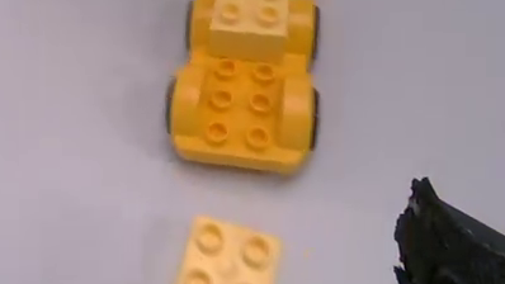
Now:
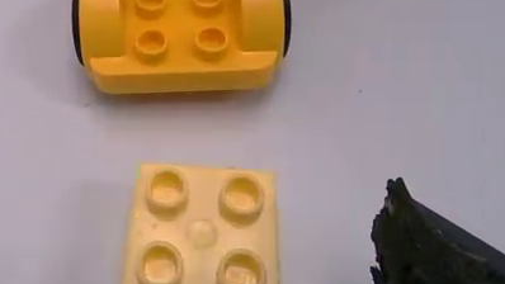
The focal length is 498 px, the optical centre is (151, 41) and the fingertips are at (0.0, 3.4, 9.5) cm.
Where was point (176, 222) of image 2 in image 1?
[213, 258]
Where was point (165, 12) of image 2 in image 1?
[230, 108]
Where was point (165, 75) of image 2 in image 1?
[223, 155]
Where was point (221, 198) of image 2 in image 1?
[243, 249]
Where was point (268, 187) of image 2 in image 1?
[275, 248]
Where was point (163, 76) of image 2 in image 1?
[222, 156]
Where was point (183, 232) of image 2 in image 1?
[216, 266]
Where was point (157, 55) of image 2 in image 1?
[220, 142]
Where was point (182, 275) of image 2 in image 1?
out of view
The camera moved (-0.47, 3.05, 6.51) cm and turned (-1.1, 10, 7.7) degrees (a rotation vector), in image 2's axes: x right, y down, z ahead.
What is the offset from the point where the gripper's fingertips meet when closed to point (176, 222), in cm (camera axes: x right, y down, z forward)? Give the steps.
In image 1: (213, 258)
Lens distortion: small
With the camera's turn undone = (213, 258) rotated by (1.1, -10, -7.7) degrees = (153, 240)
Parallax in x = 153 − 176 = -23 px
Pixels from centre = 153 − 151 = 2 px
Depth = (focal length × move right − pixels from centre × move ahead) ÷ parallax = (498 × (-0.47) − 2 × 6.51) ÷ (-23) = (-234.06 − 13.02) ÷ (-23) = -247.08 ÷ (-23) = 10.7 cm
Right of the camera = (x − centre x) × depth ÷ focal length = (176 − 151) × 10.7 ÷ 498 = 0.5 cm
Down from the camera = (y − centre y) × depth ÷ focal length = (222 − 41) × 10.7 ÷ 498 = 3.9 cm
Offset = (right, down, depth) − fingertips = (0.5, 3.9, 10.7) − (0.0, 3.4, 9.5) = (0.5, 0.5, 1.2) cm
If I closed now, would that point be between the fingertips? maybe
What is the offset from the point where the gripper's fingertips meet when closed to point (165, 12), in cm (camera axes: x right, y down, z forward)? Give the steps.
In image 1: (230, 108)
Lens distortion: small
With the camera's turn undone = (230, 108) rotated by (1.1, -10, -7.7) degrees = (150, 92)
Parallax in y = 92 − 12 = 80 px
Pixels from centre = 92 − 41 = 51 px
Depth = (focal length × move down − pixels from centre × move ahead) ÷ parallax = (498 × 3.05 − 51 × 6.51) ÷ 80 = (1518.9 − 332.01) ÷ 80 = 1186.89 ÷ 80 = 14.8 cm
Right of the camera = (x − centre x) × depth ÷ focal length = (165 − 151) × 14.8 ÷ 498 = 0.4 cm
Down from the camera = (y − centre y) × depth ÷ focal length = (12 − 41) × 14.8 ÷ 498 = -0.9 cm
Offset = (right, down, depth) − fingertips = (0.4, -0.9, 14.8) − (0.0, 3.4, 9.5) = (0.4, -4.3, 5.3) cm
If I closed now, would that point be between the fingertips? no
